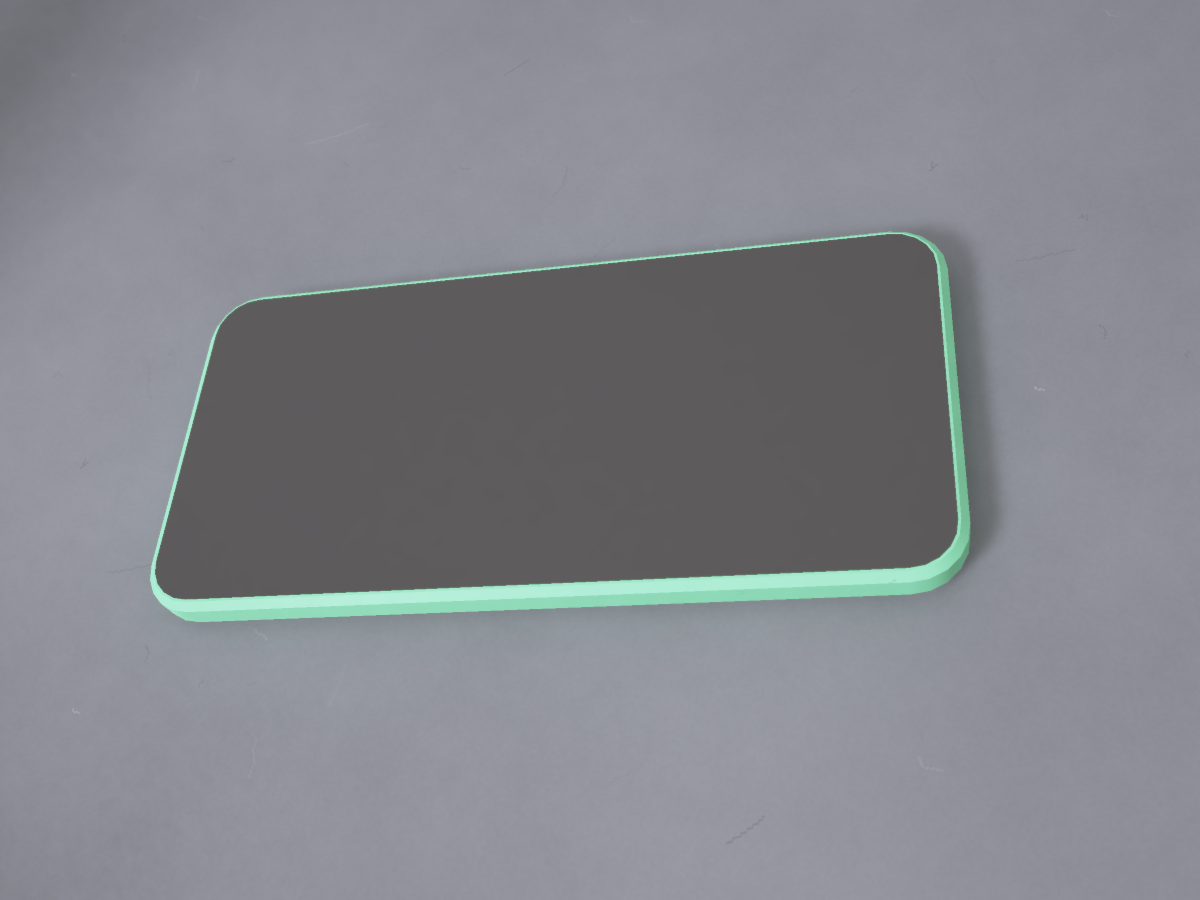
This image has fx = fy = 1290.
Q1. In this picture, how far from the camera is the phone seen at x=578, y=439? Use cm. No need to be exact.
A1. That's 25 centimetres.

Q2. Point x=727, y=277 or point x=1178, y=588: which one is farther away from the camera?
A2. The more distant is point x=727, y=277.

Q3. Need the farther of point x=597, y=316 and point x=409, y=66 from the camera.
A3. point x=409, y=66

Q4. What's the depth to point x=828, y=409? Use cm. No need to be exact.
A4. Around 24 centimetres.

